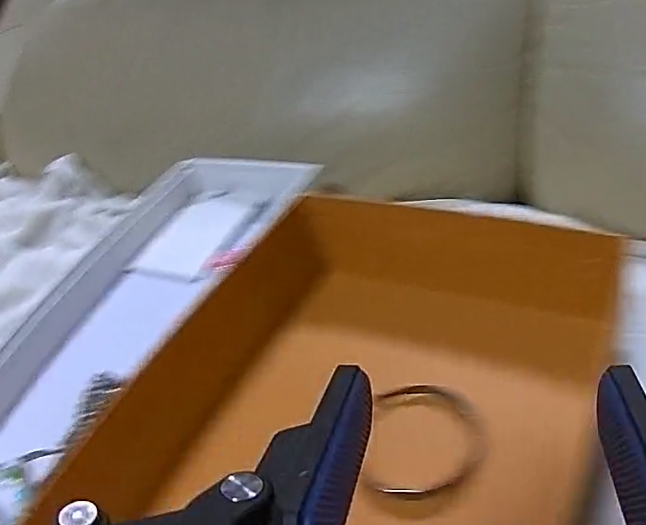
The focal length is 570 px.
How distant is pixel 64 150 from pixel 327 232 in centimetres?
42.9

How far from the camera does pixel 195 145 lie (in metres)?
0.518

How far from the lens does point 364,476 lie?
0.250m

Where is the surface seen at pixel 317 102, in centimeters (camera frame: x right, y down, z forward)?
(-0.8, -13.2, 46.3)

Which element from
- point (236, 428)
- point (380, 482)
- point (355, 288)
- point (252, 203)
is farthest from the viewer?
point (252, 203)

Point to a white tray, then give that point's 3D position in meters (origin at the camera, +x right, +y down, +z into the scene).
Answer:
(112, 303), at (-0.162, 0.032, 0.412)

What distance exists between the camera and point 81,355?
1.220 ft

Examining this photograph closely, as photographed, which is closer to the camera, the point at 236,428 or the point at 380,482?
the point at 380,482

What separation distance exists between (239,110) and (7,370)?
0.294m

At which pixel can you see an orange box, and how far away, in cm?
(481,266), 30.9 cm

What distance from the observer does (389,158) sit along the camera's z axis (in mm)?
445

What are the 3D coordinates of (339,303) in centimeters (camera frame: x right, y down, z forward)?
(1.0, 2.5, 35.3)

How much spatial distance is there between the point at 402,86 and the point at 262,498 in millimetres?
406

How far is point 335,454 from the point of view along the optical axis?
93 mm

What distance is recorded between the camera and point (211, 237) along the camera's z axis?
0.445 m

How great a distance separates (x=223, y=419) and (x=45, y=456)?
4.61 inches

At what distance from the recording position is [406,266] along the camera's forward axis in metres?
0.342

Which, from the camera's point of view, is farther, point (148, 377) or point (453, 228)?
point (453, 228)

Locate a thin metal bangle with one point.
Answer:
(426,438)

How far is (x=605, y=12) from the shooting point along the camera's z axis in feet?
1.206
